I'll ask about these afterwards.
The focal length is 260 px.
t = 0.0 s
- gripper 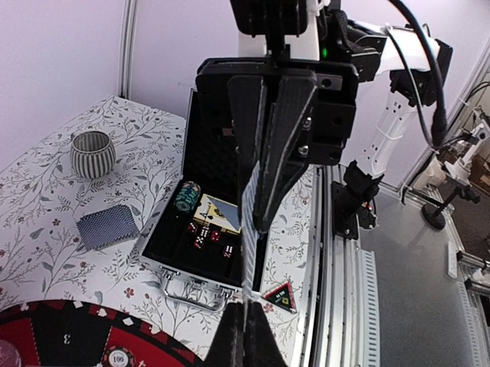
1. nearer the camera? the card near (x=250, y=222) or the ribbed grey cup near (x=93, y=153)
The card.
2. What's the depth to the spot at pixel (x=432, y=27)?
18.8 in.
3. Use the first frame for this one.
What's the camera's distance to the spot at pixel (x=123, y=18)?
25.4 in.
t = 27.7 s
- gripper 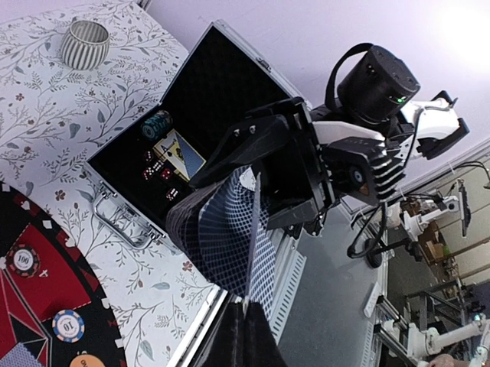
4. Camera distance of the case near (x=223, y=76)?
15.6 in.
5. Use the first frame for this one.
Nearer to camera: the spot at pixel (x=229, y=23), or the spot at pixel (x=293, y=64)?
The spot at pixel (x=293, y=64).
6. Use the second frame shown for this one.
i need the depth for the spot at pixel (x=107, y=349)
10.2 in.
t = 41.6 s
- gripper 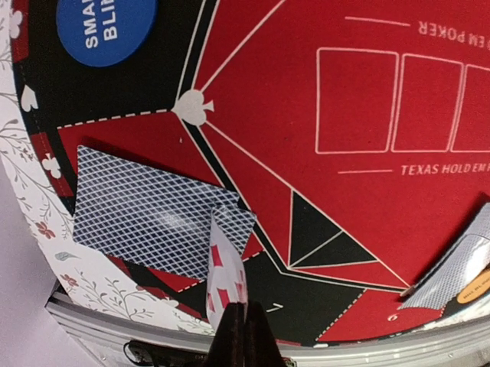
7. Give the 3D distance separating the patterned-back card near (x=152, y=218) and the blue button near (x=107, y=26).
3.8 in.
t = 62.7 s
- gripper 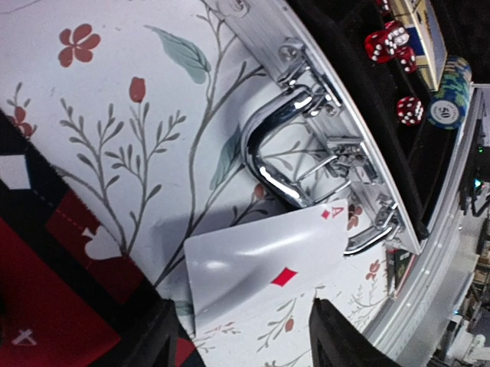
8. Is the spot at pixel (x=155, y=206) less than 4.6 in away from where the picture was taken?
Yep.
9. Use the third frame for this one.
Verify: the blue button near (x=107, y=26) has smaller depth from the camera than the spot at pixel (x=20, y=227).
Yep.
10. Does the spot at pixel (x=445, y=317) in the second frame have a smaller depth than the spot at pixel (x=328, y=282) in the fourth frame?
Nope.
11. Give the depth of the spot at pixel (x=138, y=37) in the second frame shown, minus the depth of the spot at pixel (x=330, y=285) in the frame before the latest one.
16.5 in.
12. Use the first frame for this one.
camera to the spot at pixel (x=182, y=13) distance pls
25.0 in.
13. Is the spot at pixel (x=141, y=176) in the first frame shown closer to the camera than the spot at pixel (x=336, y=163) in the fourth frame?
Nope.
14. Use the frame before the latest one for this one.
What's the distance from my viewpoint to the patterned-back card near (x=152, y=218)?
5.2 in.
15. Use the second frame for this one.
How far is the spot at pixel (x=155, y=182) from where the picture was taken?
16.7 in.
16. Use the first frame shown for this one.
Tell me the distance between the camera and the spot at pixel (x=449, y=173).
42.6 in.
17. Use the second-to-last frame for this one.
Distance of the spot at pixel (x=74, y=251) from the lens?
6.5 in.
